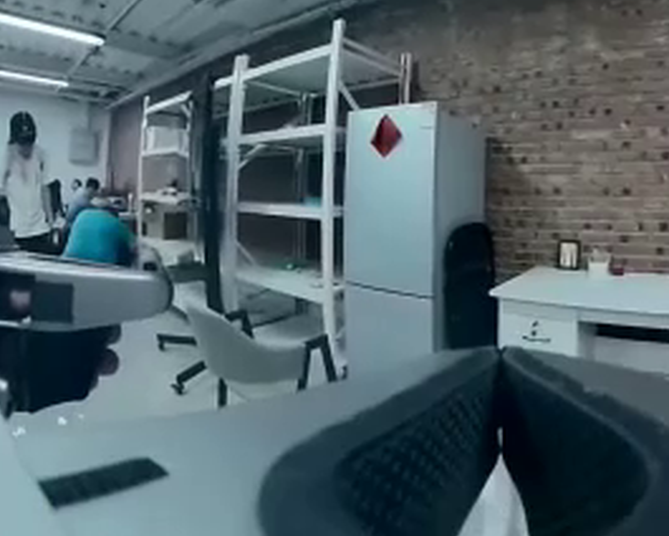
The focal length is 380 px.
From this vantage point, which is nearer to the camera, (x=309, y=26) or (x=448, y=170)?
(x=448, y=170)

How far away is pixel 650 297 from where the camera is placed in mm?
1079

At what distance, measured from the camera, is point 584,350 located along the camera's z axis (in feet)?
4.331

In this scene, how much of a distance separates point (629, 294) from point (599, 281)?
226 millimetres

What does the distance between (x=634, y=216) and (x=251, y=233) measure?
9.758ft

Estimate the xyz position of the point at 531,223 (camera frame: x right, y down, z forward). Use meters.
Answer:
(0.972, -0.195, 1.743)

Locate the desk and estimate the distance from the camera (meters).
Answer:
(667,299), 1.012 meters

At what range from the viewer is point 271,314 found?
305.2cm

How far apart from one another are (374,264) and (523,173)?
2.896 ft

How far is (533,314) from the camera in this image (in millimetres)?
1314

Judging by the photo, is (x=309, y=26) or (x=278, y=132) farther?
(x=309, y=26)

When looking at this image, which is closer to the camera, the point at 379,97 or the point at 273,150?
the point at 379,97

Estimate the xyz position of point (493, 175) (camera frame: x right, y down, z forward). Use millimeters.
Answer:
(818, -474, 1854)

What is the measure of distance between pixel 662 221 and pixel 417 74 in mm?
1651

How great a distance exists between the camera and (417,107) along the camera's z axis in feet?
4.793

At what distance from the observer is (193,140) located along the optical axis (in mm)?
3341

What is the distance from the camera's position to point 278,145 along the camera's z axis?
252.6 centimetres

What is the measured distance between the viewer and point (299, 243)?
119.55 inches
